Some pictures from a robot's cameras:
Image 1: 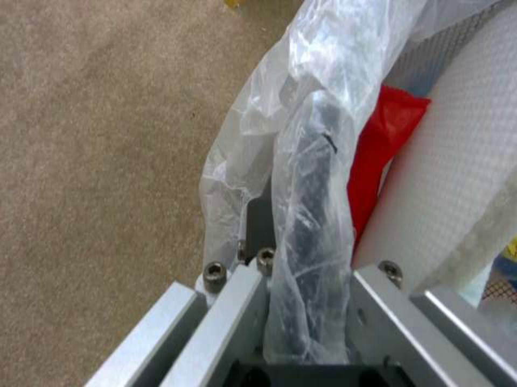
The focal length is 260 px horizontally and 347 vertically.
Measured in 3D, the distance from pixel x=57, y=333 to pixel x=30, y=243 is 4in.
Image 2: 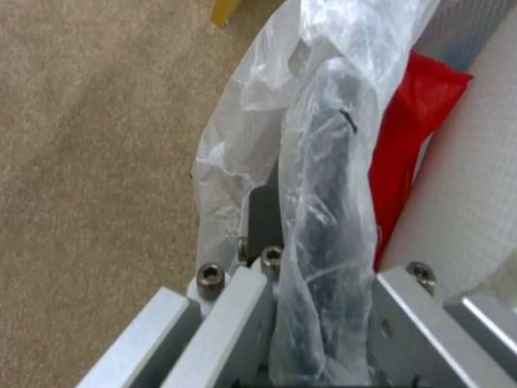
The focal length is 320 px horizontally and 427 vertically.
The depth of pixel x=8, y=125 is 15in.
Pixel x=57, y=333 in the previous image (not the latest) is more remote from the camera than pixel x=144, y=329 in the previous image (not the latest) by 9in.
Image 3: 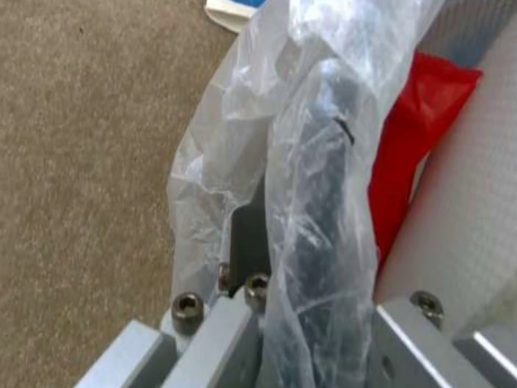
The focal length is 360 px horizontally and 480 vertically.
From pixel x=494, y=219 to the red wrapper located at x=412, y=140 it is 2in.
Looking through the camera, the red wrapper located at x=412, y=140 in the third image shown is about 6in away.
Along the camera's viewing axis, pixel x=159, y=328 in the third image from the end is 3in out.
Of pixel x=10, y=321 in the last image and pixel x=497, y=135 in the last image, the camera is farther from pixel x=10, y=321 in the last image.
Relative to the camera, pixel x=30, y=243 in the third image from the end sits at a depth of 12in.
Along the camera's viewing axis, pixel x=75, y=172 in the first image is 14in out.
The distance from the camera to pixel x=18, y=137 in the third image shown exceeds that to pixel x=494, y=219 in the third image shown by 8in.
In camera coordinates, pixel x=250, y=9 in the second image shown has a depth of 25in.
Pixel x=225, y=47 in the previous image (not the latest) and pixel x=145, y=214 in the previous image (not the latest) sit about 11in from each other.
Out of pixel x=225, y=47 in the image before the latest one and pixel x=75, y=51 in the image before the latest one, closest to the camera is pixel x=75, y=51 in the image before the latest one.
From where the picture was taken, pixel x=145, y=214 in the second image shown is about 16in away.
